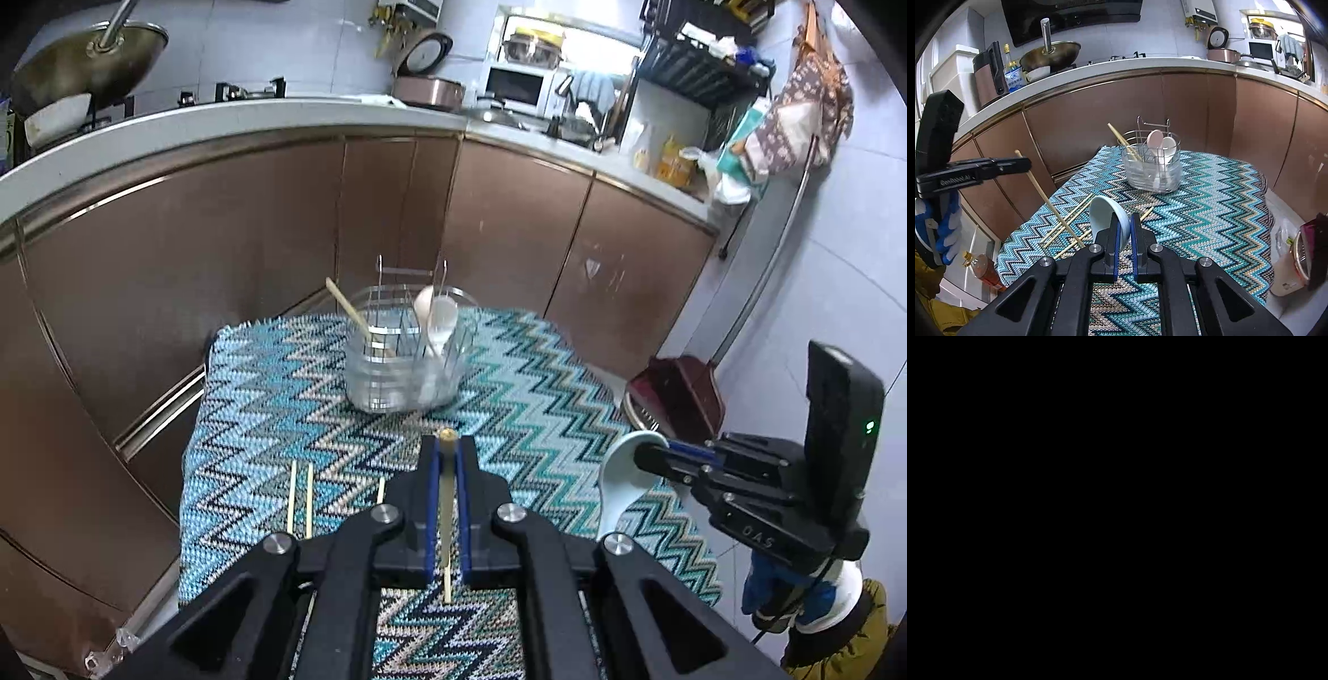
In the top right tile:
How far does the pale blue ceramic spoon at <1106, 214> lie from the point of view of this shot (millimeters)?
137 millimeters
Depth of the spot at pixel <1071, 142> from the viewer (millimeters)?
590 millimeters
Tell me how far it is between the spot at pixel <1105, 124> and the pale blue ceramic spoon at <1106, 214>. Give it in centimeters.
53 centimeters
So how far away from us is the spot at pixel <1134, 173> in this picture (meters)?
0.39 meters
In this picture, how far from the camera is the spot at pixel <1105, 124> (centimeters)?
60 centimeters
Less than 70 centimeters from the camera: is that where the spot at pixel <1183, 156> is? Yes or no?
yes
